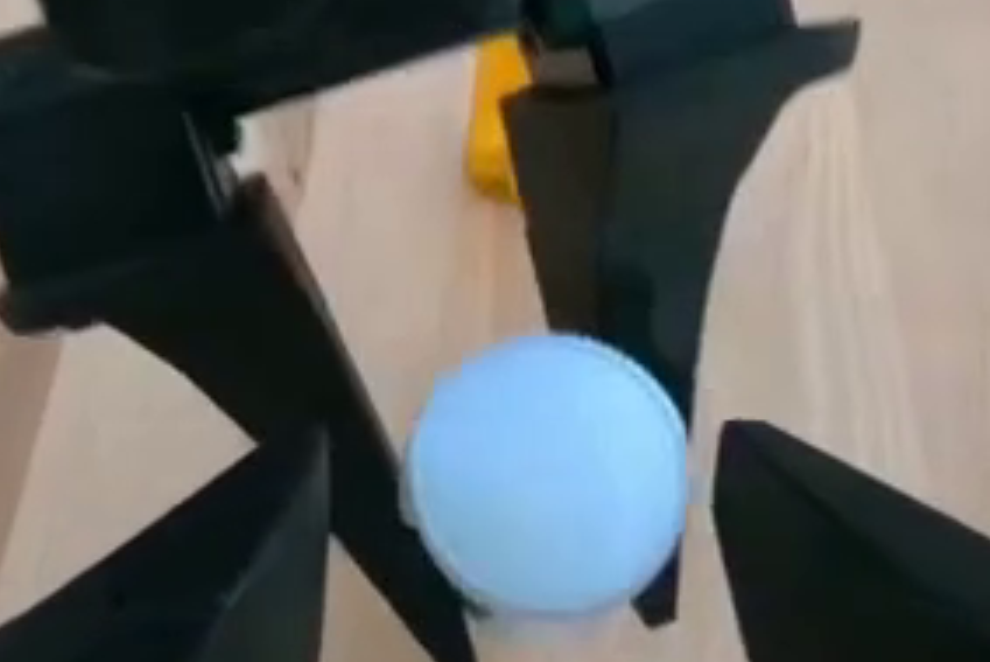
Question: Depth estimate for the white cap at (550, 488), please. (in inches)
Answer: 4

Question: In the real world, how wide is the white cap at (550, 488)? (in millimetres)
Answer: 25

